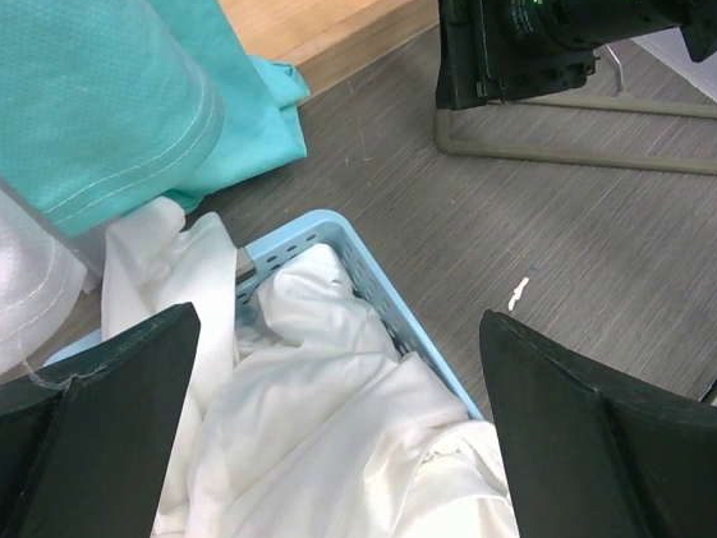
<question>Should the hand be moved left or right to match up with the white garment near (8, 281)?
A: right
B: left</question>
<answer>B</answer>
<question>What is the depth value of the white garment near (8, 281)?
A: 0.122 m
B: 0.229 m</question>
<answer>A</answer>
